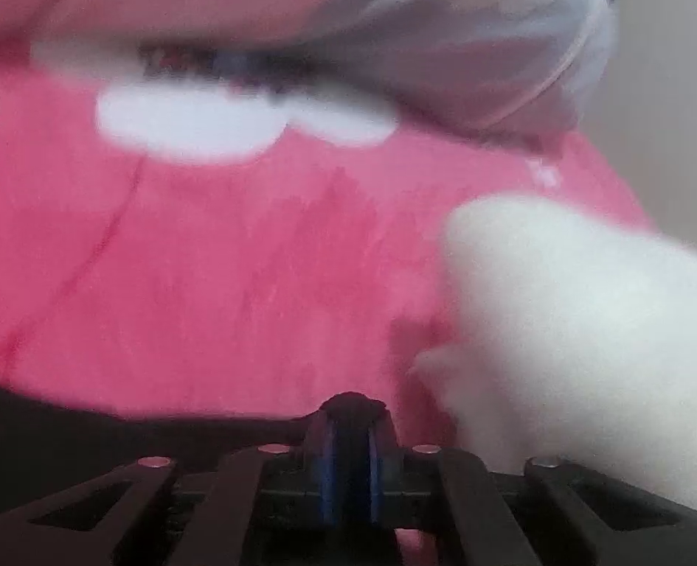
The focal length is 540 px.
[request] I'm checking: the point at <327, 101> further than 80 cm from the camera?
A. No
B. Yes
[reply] A
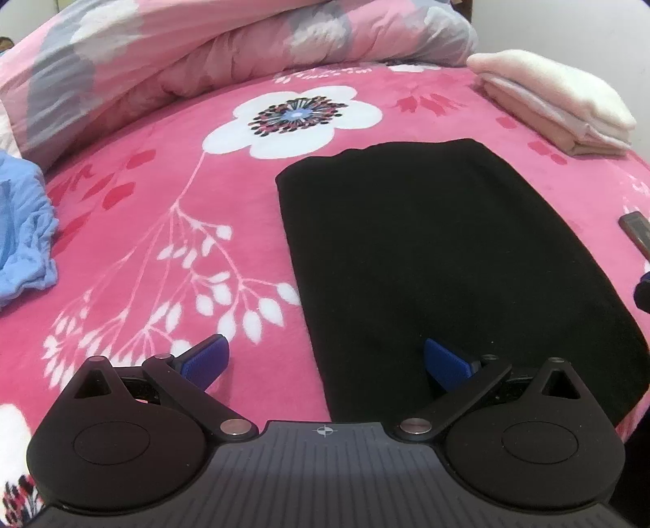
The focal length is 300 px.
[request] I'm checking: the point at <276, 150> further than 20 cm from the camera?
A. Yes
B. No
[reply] A
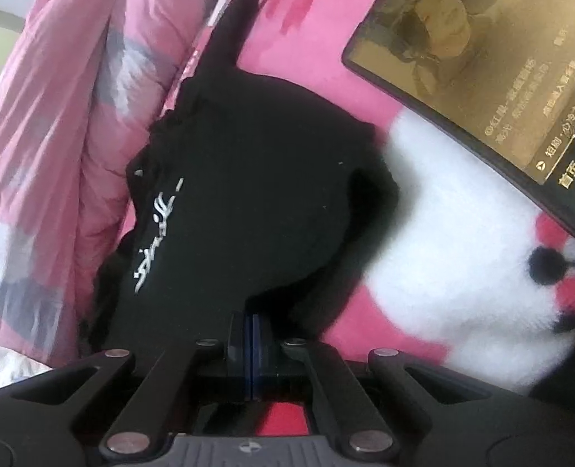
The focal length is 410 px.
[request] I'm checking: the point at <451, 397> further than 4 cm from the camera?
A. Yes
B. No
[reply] A
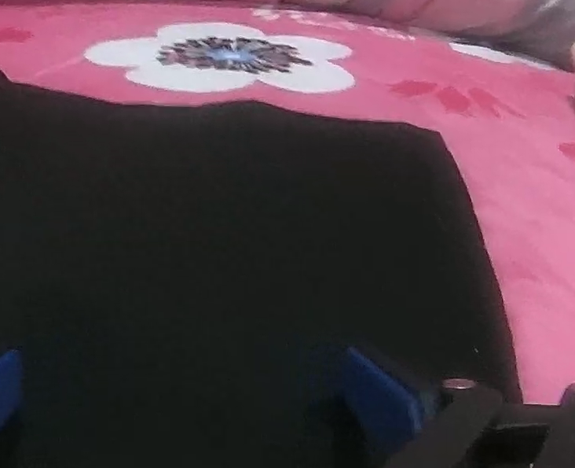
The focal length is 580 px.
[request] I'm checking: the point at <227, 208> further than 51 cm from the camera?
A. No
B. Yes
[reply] A
